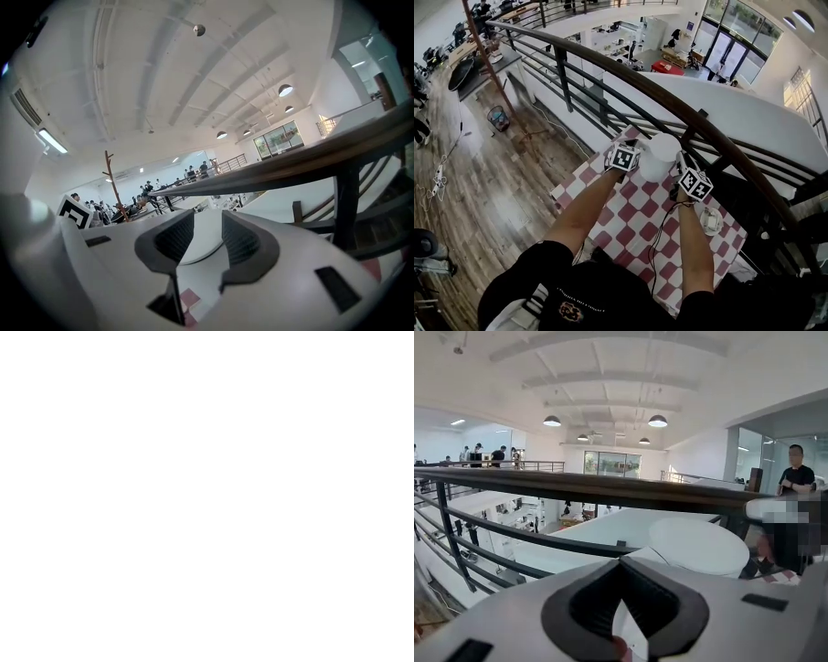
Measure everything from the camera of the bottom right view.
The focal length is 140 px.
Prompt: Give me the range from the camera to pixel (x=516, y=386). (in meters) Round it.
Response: 2.93 m

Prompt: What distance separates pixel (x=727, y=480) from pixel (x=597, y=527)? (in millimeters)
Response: 2950 mm

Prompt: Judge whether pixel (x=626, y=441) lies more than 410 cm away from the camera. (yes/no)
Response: yes

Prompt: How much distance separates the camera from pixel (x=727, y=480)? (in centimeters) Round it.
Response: 269 cm

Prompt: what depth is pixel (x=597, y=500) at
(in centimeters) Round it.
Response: 37 cm

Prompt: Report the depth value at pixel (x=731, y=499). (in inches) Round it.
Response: 14 in

